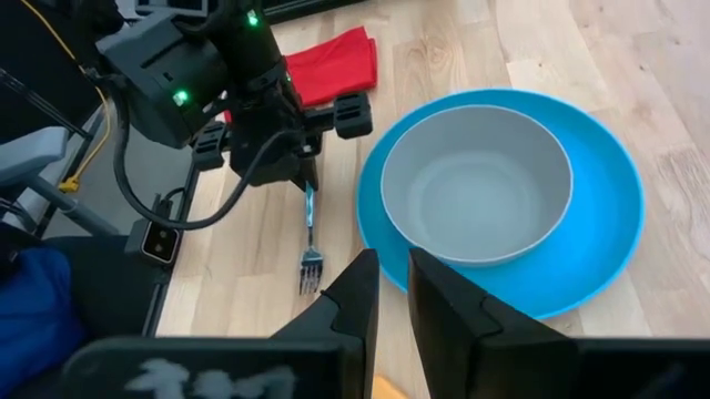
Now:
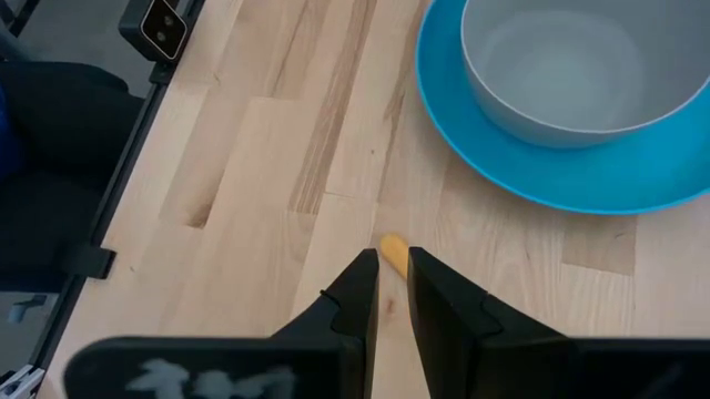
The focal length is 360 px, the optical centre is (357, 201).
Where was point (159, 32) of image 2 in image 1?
[157, 245]
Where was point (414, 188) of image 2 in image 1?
[385, 328]
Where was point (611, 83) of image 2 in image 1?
[517, 199]
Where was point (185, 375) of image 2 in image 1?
on the gripper
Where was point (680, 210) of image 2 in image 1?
[609, 291]
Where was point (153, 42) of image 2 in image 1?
[153, 255]
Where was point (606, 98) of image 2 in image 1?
[516, 212]
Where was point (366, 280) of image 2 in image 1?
on the gripper
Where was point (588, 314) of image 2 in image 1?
out of view
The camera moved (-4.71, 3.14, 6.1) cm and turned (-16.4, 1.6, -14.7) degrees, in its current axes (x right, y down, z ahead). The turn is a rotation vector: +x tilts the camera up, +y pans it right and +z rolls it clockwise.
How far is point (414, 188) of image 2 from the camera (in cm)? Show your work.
Same point in image 1: (385, 328)
Lens distortion: small
Without the rotation = (385, 328) rotated by (16.4, -1.6, 14.7) degrees = (355, 223)
Disparity in x = 355 - 414 = -59 px
Pixels from centre = 355 - 357 = -2 px
Depth = (focal length · move right - pixels from centre · move ahead) / disparity = (360 · (-4.71) - (-2) · 6.1) / (-59) = (-1695.6 - (-12.2)) / (-59) = -1683.4 / (-59) = 28.5 cm
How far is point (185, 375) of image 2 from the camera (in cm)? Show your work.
Same point in image 1: it moves with the camera, so can't triangulate
Estimated depth ≈ 3.5 cm
